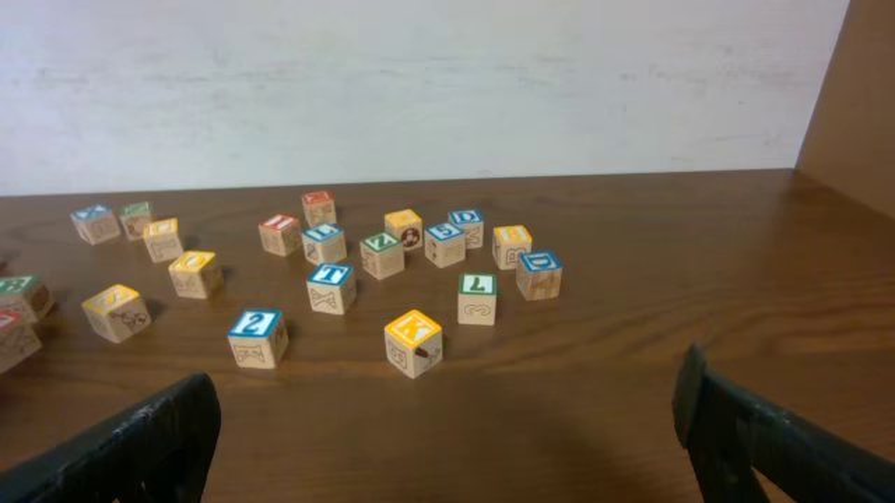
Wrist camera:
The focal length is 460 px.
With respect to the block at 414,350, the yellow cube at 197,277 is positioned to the left in the frame.
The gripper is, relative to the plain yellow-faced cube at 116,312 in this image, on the right.
